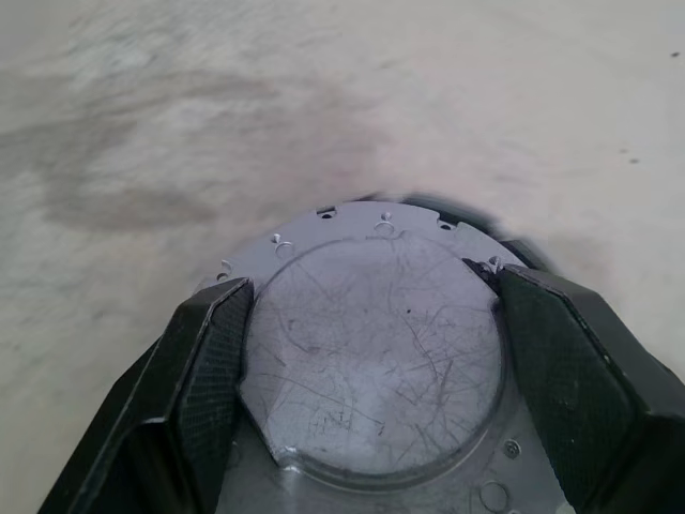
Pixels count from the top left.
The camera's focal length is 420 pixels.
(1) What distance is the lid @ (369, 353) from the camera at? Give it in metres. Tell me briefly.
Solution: From where the picture was taken, the lid @ (369, 353) is about 0.091 m away.
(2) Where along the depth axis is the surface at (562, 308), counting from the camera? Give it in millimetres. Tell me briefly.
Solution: The surface at (562, 308) is at a depth of 73 mm.
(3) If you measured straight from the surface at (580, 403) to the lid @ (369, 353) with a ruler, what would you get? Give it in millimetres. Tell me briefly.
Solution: The surface at (580, 403) and the lid @ (369, 353) sit about 40 mm from each other.
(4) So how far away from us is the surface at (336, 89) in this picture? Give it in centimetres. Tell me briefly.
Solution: Seen from the camera, the surface at (336, 89) lies at a depth of 20.5 cm.
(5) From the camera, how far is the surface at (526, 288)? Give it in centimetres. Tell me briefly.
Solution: From the viewpoint of this photo, the surface at (526, 288) is 8.9 cm away.
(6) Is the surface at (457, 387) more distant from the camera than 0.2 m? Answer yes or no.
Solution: no
